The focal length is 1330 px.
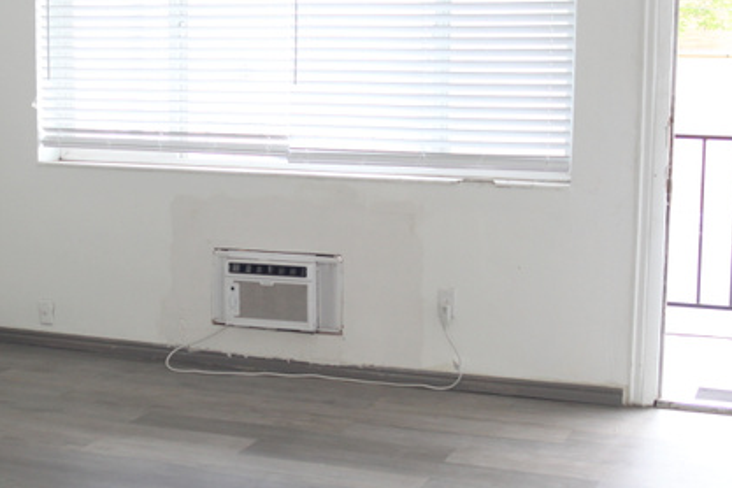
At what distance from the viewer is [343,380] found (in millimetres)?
5732

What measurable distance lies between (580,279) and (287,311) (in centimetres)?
126

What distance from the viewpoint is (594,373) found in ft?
17.9

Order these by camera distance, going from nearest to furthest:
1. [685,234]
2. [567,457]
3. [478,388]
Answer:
[567,457] < [478,388] < [685,234]

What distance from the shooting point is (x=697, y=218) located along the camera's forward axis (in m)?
7.87

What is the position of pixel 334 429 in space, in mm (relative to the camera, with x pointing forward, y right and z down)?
(4997, -121, 695)

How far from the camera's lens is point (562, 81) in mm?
5413

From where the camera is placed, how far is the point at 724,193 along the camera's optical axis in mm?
9193

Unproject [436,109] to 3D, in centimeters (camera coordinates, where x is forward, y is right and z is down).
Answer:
(558, 28, -56)

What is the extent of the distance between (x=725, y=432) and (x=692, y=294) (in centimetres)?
279

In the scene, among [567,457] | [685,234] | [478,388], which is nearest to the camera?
[567,457]

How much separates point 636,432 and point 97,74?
284 centimetres

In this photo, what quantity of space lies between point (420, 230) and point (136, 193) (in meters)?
1.33

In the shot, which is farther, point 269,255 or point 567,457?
point 269,255

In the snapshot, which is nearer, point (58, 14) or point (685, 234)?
point (58, 14)

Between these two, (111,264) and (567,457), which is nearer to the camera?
(567,457)

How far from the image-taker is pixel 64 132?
6.10 meters

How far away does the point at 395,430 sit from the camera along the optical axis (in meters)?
4.99

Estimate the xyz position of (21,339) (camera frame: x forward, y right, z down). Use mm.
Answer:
(6213, -1641, 457)

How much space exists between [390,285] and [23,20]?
2113 mm

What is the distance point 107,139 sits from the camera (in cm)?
604

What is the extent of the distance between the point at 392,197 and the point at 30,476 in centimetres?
202

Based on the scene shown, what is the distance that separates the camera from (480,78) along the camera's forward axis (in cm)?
550
